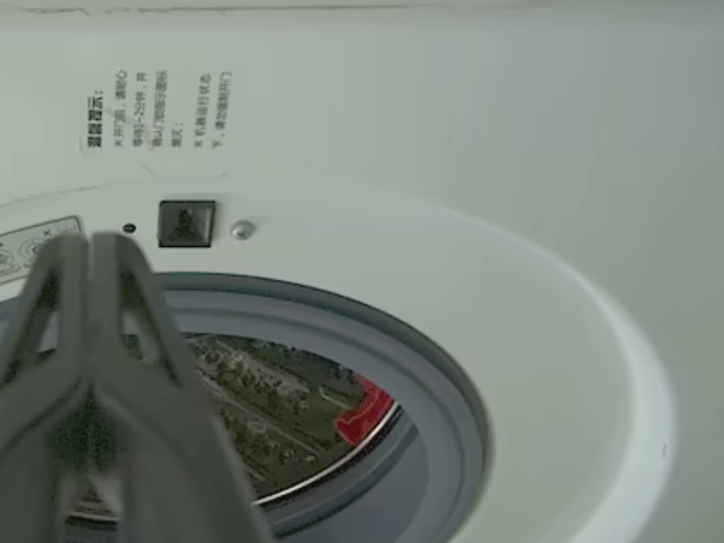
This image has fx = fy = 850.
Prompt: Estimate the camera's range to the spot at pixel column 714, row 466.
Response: 49 cm

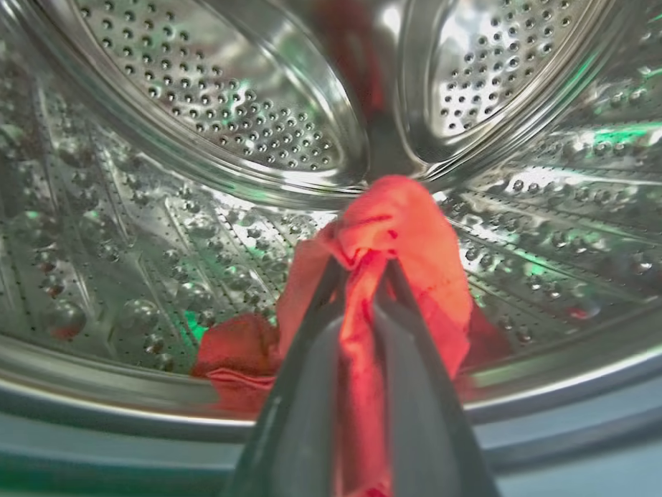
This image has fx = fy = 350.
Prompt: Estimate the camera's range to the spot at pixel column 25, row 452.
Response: 13 cm

